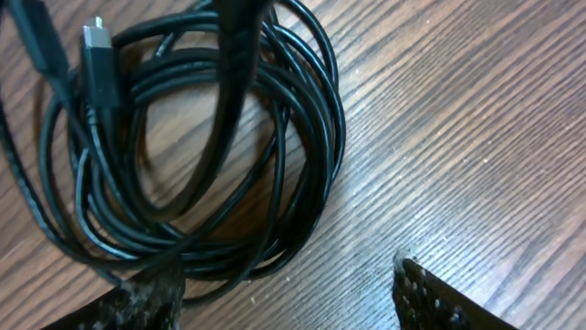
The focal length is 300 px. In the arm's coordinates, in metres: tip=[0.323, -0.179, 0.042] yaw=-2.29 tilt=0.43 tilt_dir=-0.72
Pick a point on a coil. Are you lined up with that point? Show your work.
Coil: pixel (302, 119)
Where the gripper would land: (291, 235)
Error right in the image ≈ 0.004 m
Error up in the image ≈ 0.053 m
Image right, in the arm's axes = (cos(yaw), sin(yaw)) = (cos(-2.29), sin(-2.29)) = (-0.659, -0.752)
Image up, in the arm's axes = (-sin(yaw), cos(yaw)) = (0.752, -0.659)
Move = error right × image right + error up × image up = 0.004 × (-0.659, -0.752) + 0.053 × (0.752, -0.659) = (0.037, -0.038) m
New position = tip + move = (0.323, -0.179) + (0.037, -0.038) = (0.360, -0.217) m
Distance to move = √(0.037² + (-0.038)²) = 0.053 m
Lined up (within 0.02 m)? 0.053 ≥ 0.02, so no
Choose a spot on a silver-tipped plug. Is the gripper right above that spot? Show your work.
Silver-tipped plug: pixel (94, 38)
Where the gripper would land: (291, 235)
Error right in the image ≈ -0.073 m
Error up in the image ≈ 0.079 m
Image right, in the arm's axes = (cos(yaw), sin(yaw)) = (cos(-2.29), sin(-2.29)) = (-0.659, -0.752)
Image up, in the arm's axes = (-sin(yaw), cos(yaw)) = (0.752, -0.659)
Move = error right × image right + error up × image up = -0.073 × (-0.659, -0.752) + 0.079 × (0.752, -0.659) = (0.108, 0.003) m
New position = tip + move = (0.323, -0.179) + (0.108, 0.003) = (0.431, -0.176) m
Distance to move = √(0.108² + 0.003²) = 0.108 m
Lined up (within 0.02 m)? 0.108 ≥ 0.02, so no
